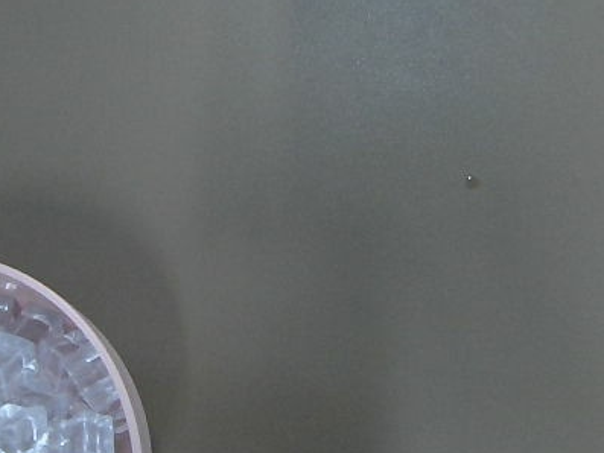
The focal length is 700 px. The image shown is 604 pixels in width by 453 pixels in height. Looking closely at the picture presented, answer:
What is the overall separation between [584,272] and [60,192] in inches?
11.66

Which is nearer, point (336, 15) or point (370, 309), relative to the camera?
point (370, 309)

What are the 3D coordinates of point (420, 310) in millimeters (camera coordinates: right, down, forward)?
(64, 45, 379)

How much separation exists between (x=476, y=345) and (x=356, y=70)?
16.7cm

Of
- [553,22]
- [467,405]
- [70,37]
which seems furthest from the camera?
[70,37]

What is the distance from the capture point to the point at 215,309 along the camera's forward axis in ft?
1.279

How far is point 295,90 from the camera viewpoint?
40.5 centimetres

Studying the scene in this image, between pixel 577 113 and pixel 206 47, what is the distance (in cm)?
21.6

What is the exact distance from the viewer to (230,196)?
0.399 metres

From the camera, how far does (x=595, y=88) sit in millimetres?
388

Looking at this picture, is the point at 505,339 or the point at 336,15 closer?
the point at 505,339

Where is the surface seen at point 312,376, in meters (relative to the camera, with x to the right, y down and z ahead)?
(0.006, 0.080, 0.379)

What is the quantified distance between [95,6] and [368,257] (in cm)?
22.6

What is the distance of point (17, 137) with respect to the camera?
0.417 metres

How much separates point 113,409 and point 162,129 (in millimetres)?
163

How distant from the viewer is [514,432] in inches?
14.34

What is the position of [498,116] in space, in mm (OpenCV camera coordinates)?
(110, -62, 391)

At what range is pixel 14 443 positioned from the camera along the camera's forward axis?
1.067ft

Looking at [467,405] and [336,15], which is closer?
[467,405]

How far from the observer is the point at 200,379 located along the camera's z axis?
0.384 m

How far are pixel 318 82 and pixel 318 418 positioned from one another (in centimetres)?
18.7

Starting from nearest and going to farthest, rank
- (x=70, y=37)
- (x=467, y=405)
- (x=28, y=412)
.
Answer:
1. (x=28, y=412)
2. (x=467, y=405)
3. (x=70, y=37)

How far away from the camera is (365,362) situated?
1.237ft
